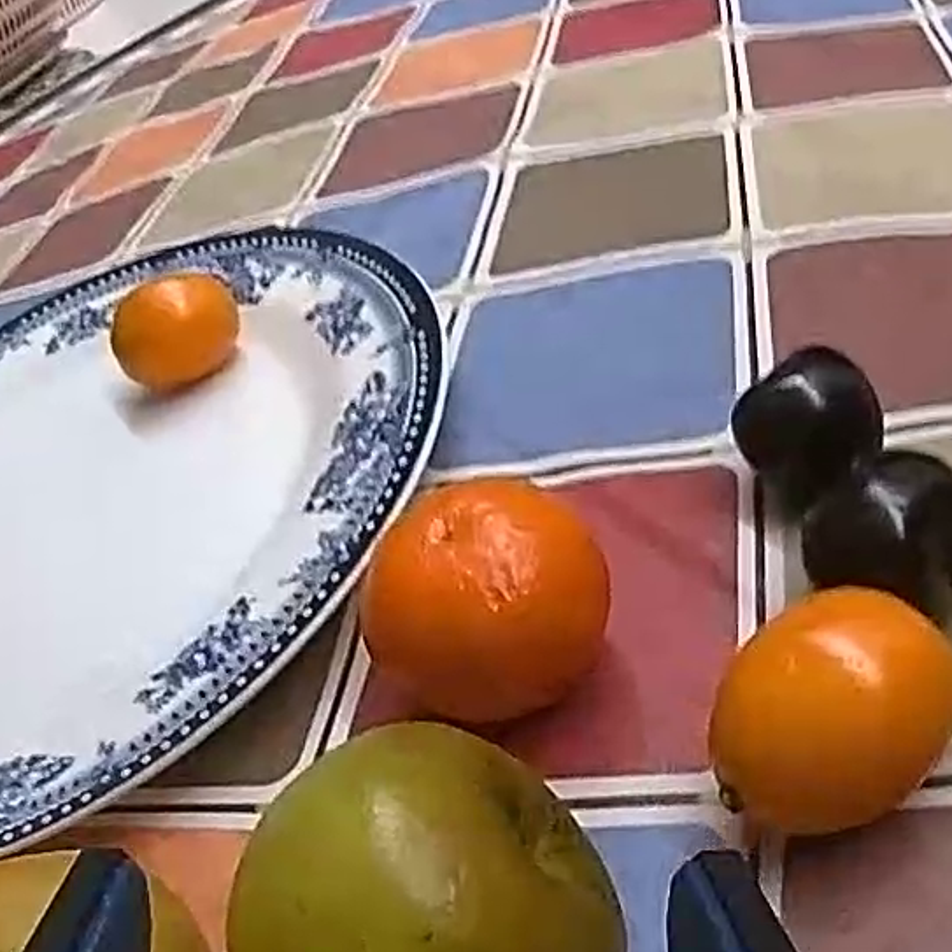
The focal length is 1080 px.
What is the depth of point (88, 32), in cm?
78.0
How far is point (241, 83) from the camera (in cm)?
48.7
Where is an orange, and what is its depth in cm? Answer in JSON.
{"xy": [490, 586], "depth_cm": 15.9}
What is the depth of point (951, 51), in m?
0.287
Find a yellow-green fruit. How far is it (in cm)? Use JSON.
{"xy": [421, 935], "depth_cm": 11.2}
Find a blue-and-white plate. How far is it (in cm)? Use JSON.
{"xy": [120, 554], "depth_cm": 24.6}
